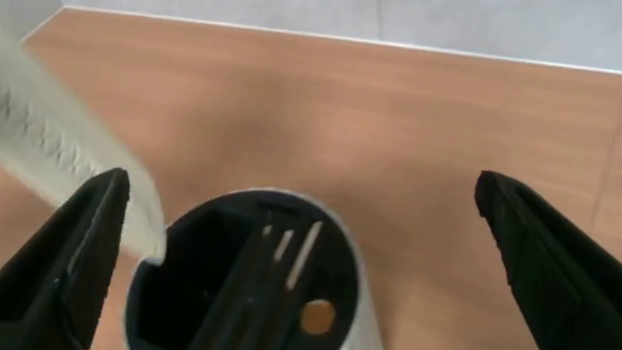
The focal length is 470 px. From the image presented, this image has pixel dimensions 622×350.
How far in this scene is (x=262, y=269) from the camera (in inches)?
10.79

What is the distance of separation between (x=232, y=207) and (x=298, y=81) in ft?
1.474

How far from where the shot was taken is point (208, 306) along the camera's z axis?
27.1 centimetres

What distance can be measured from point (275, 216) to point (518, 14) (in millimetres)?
466

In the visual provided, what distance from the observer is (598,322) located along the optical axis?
0.082 meters

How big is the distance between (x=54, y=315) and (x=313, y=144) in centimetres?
55.4

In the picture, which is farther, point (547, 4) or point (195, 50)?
point (195, 50)

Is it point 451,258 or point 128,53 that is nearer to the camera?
point 451,258

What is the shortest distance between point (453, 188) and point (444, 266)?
0.099 meters

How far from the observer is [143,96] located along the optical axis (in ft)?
2.544

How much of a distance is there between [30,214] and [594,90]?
0.761 metres

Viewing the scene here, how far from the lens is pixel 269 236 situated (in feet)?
0.949

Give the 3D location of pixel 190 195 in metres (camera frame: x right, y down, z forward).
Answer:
(-0.159, 0.027, 0.600)

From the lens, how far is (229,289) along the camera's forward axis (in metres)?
0.265

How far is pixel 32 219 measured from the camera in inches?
24.64

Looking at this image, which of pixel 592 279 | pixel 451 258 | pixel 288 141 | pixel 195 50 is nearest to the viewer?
pixel 592 279

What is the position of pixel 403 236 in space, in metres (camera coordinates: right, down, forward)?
(0.097, 0.066, 0.501)

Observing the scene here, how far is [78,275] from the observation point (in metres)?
0.083

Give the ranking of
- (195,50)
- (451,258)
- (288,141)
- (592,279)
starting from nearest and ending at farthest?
(592,279), (451,258), (288,141), (195,50)

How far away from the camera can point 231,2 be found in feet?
2.615

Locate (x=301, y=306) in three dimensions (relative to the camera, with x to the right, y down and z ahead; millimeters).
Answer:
(-6, 73, 255)
